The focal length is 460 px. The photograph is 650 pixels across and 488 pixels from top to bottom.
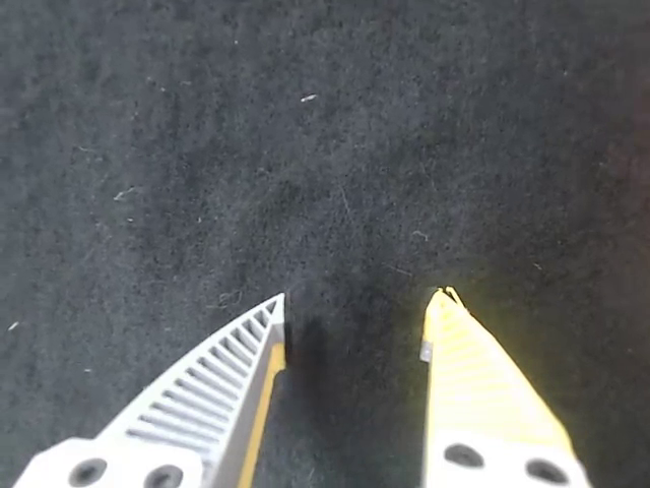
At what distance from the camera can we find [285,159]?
138mm

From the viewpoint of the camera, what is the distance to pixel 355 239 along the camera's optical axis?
13.5 cm

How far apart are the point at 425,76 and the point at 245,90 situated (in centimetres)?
5.3

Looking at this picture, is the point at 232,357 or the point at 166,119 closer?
the point at 232,357

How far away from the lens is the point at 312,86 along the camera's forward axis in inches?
5.43

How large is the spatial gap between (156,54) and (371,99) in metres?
0.067

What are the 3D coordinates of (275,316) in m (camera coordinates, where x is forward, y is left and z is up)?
(0.114, 0.009, -0.019)

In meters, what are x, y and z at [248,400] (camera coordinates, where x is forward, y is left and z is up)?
(0.092, 0.013, -0.032)

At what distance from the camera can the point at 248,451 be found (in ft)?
0.296

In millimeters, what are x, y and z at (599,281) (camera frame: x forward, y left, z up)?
(130, -80, -12)

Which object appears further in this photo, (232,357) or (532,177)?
(532,177)

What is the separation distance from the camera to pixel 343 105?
0.137 meters

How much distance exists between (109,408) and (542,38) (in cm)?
16.7

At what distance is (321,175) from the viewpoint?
13.7 cm

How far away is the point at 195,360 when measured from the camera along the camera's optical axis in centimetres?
9.9

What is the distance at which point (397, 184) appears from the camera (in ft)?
0.443

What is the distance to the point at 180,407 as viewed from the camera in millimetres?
86

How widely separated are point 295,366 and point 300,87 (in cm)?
8.2

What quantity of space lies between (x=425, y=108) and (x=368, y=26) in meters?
0.030

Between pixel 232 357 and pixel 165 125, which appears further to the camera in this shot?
pixel 165 125
